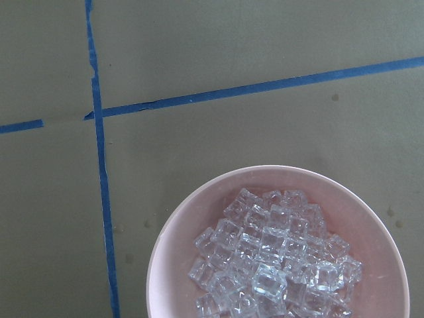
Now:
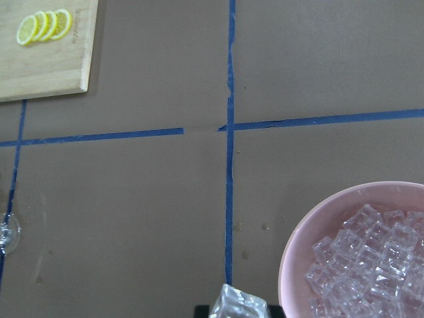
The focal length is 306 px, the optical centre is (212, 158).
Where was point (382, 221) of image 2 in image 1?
[261, 204]
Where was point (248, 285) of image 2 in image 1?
[135, 292]
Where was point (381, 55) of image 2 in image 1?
[253, 20]
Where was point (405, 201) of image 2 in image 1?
[278, 182]
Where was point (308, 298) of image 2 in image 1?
[193, 298]
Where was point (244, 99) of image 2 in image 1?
[111, 79]
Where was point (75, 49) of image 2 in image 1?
out of view
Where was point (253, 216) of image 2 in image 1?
[134, 215]
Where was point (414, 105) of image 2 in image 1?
[289, 74]
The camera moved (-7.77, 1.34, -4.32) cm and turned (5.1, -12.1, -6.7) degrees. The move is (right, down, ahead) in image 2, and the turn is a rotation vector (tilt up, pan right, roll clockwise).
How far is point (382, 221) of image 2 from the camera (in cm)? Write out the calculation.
Match in image 1: (261, 204)
Lens distortion: small
Without the rotation = (261, 204) rotated by (-5.1, 12.1, 6.7) degrees = (324, 246)
Shift in x = 324 - 382 = -58 px
Pixels from centre = 324 - 212 = 112 px
Depth = (focal length * move right - pixels from centre * move ahead) / shift = (306 * (-7.77) - 112 * (-4.32)) / (-58) = (-2377.62 - (-483.84)) / (-58) = -1893.78 / (-58) = 32.7 cm
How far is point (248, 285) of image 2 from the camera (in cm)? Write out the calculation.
Match in image 1: (135, 292)
Lens distortion: small
Without the rotation = (135, 292) rotated by (-5.1, 12.1, 6.7) degrees = (183, 314)
Shift in x = 183 - 248 = -65 px
Pixels from centre = 183 - 212 = -29 px
Depth = (focal length * move right - pixels from centre * move ahead) / shift = (306 * (-7.77) - (-29) * (-4.32)) / (-65) = (-2377.62 - 125.28) / (-65) = -2502.9 / (-65) = 38.5 cm
